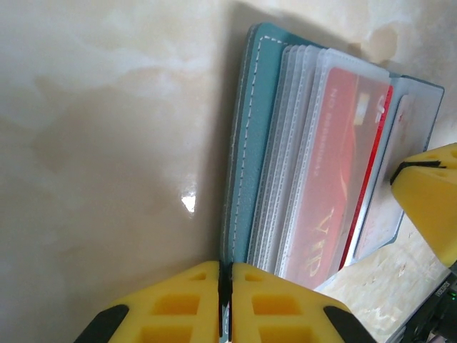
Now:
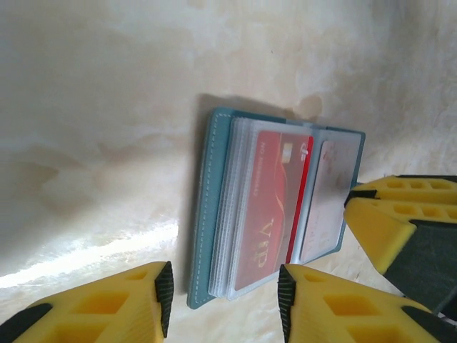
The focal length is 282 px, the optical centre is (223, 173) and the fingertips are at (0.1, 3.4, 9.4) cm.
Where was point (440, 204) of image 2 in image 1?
out of view
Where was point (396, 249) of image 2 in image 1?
out of view
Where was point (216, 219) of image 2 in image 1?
[253, 211]
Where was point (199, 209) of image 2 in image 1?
[230, 199]
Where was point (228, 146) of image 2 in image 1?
[276, 94]
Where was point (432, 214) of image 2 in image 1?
out of view
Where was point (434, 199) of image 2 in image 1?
out of view
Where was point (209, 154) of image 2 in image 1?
[247, 108]
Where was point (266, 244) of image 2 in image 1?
[322, 244]
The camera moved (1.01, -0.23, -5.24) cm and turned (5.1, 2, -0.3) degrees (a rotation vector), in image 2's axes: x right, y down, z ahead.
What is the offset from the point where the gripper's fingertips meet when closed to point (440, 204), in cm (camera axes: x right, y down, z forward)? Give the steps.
In image 1: out of view, so can't triangulate
Depth by eye ≈ 16.2 cm
Right of the camera = (x − centre x) × depth ÷ focal length = (440 − 223) × 16.2 ÷ 282 = 12.5 cm
Down from the camera = (y − centre y) × depth ÷ focal length = (204 − 173) × 16.2 ÷ 282 = 1.8 cm
From the fingertips = (right, down, depth) − fingertips = (12.5, 1.8, 16.2) − (0.1, 3.4, 9.4) = (12.4, -1.6, 6.8) cm
Would closing now pinch that exact spot? no
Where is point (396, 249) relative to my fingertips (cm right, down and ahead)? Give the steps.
In image 1: out of view, so can't triangulate
Depth by eye ≈ 14.4 cm
Right of the camera = (x − centre x) × depth ÷ focal length = (396 − 223) × 14.4 ÷ 282 = 8.8 cm
Down from the camera = (y − centre y) × depth ÷ focal length = (249 − 173) × 14.4 ÷ 282 = 3.9 cm
From the fingertips = (right, down, depth) − fingertips = (8.8, 3.9, 14.4) − (0.1, 3.4, 9.4) = (8.7, 0.5, 5.0) cm
Would closing now pinch that exact spot? no
